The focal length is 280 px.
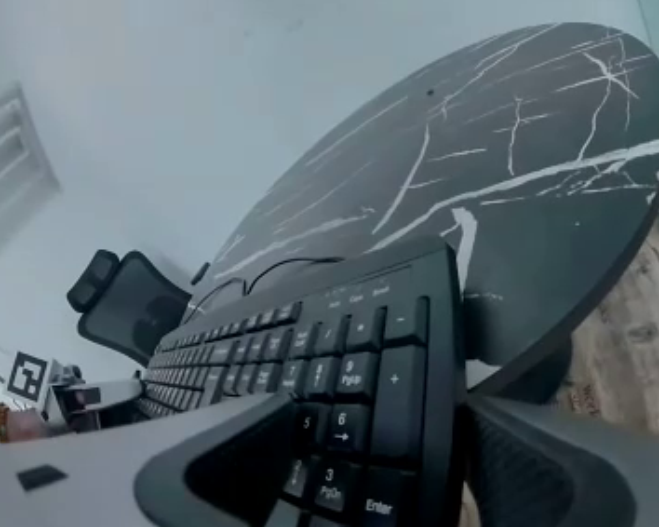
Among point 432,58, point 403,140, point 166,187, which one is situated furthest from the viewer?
point 166,187

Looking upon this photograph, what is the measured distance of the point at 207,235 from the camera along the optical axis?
4.390 feet

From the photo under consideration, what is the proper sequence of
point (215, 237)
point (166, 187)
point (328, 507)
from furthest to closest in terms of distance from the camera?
point (215, 237) > point (166, 187) > point (328, 507)

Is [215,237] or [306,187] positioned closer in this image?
[306,187]

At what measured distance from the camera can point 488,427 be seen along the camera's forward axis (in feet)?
0.249

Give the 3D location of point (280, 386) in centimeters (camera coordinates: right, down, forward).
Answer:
(-2.3, 5.6, 12.3)

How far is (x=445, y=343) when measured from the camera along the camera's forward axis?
0.095 meters

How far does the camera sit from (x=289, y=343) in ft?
0.439

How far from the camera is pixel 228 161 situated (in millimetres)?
991

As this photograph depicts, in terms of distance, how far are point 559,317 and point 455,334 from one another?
0.129 ft

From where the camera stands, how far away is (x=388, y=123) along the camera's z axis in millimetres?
407

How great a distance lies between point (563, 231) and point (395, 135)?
0.950ft

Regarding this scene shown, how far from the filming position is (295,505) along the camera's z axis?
95 millimetres

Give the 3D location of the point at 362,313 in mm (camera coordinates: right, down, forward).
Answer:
(13, 21, 116)

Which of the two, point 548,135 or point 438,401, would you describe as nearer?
point 438,401

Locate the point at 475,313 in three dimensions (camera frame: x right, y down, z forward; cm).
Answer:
(6.2, 2.2, 10.8)

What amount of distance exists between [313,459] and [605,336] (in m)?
0.844

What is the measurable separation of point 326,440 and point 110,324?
5.494ft

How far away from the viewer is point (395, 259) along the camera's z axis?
0.122 meters

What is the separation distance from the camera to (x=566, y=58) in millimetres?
182

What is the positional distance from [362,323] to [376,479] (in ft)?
0.193

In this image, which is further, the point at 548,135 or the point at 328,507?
the point at 548,135

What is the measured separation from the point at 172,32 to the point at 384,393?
3.550 ft
